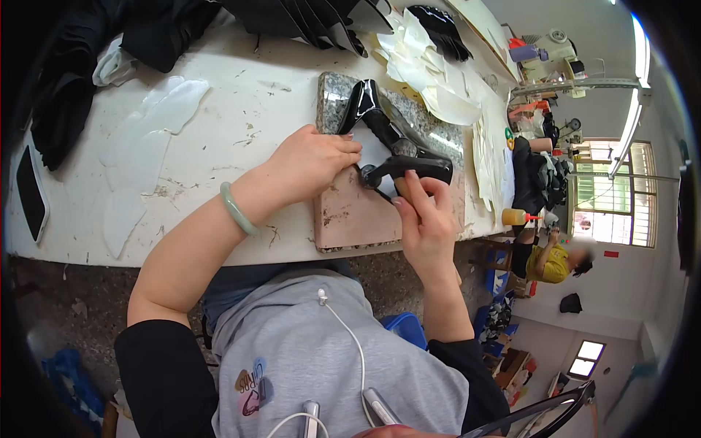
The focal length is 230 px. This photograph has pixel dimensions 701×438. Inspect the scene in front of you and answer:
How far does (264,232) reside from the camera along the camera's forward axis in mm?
291

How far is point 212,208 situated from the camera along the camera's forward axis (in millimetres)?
193

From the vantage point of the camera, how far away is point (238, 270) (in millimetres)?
360

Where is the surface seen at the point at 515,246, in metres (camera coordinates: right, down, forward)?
(1.431, 0.251, 1.579)

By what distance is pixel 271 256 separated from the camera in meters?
0.295

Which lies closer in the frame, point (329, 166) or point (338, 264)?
point (329, 166)

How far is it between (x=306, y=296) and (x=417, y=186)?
0.766 ft

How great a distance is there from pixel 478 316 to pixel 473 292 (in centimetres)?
42.2

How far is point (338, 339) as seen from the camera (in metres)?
0.224

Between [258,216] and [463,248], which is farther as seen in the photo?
[463,248]

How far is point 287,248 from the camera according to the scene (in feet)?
1.007

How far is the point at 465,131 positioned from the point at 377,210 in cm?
43.0

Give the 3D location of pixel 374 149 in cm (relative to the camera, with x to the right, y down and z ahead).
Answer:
(3.6, -10.6, 33.5)

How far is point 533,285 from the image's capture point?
240.7cm

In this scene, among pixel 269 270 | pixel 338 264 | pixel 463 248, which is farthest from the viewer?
pixel 463 248

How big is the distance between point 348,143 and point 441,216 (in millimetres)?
150

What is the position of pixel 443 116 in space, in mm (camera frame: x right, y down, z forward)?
(191, -212, 406)

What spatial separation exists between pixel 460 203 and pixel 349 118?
34.5 cm

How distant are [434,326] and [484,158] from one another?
1.734 feet

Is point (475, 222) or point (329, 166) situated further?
point (475, 222)

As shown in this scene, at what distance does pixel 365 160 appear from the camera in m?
0.331

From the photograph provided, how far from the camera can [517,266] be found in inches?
61.54

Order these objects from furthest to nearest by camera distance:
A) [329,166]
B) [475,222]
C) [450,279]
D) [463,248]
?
[463,248]
[475,222]
[450,279]
[329,166]
